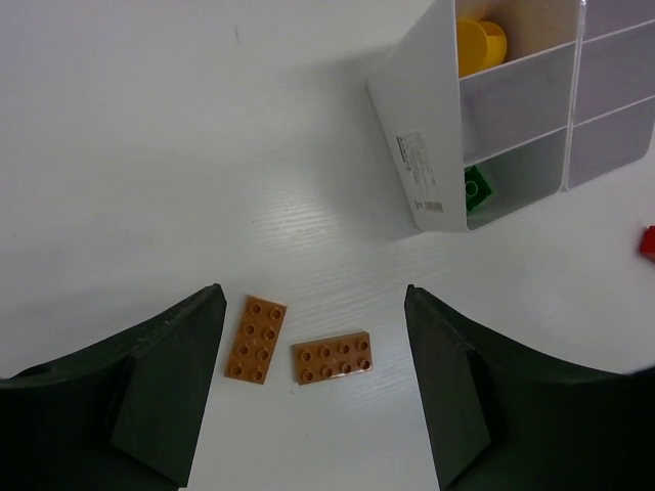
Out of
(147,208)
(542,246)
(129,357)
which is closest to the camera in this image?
(129,357)

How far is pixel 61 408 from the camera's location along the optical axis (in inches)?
2.44

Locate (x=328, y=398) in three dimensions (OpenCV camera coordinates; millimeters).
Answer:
(-3, 126, 332)

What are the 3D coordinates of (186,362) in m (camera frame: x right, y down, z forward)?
(-0.041, 0.033, 0.114)

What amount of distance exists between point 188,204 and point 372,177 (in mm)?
149

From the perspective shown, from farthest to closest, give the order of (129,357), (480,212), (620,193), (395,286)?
1. (620,193)
2. (395,286)
3. (480,212)
4. (129,357)

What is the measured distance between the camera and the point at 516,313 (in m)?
0.382

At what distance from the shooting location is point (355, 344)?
1.085 feet

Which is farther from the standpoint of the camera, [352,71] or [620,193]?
[620,193]

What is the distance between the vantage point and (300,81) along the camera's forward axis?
1.049 feet

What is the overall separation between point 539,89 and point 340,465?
335mm

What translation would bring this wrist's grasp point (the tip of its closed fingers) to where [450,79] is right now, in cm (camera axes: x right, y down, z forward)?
(7.7, -11.7, 8.7)

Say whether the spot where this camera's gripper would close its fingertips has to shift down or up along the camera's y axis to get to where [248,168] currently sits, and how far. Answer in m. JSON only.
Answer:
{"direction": "up", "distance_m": 0.079}

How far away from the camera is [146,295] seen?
29.1 centimetres

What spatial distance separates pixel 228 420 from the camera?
309mm

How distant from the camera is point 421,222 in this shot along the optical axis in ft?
1.111

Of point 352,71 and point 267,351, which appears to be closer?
point 267,351

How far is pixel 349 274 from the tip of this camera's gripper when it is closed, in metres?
0.187

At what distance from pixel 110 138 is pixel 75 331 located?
0.139 metres

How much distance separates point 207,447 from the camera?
30.5 cm

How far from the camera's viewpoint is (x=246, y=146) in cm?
30.9

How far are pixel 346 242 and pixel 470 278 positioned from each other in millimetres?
124

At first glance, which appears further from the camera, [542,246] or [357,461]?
[542,246]

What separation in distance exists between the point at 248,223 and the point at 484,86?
220 millimetres

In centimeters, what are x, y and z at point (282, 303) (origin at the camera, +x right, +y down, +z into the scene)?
(-3.8, 4.6, 31.9)

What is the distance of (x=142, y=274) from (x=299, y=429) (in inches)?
6.82

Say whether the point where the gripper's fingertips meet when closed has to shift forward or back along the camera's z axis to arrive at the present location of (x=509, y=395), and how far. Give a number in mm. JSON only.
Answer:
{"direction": "back", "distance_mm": 85}
